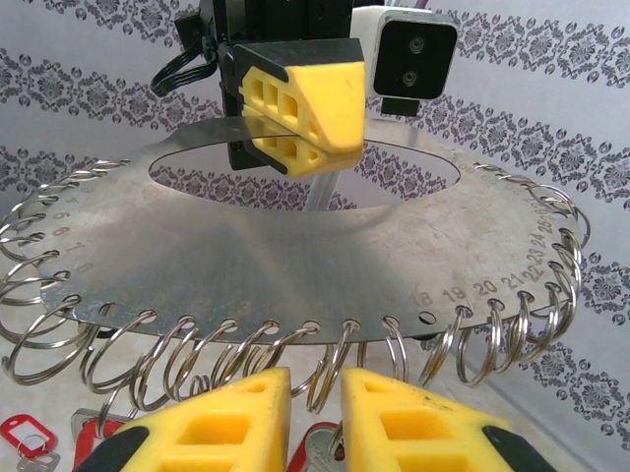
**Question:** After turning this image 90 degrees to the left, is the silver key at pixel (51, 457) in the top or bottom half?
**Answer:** bottom

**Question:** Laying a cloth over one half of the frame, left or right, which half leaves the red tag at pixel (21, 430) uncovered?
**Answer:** right

